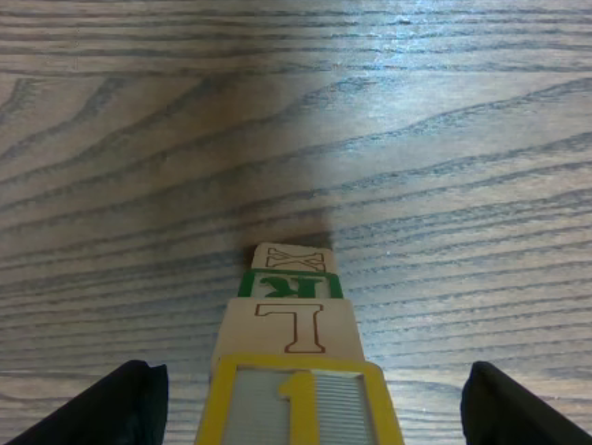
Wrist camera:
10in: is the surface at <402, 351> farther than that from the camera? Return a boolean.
False
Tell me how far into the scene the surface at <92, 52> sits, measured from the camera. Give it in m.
0.151m
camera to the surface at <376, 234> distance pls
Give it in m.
0.171m
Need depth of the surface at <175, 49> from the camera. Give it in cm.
15.1cm
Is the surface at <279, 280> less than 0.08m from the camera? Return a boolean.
False
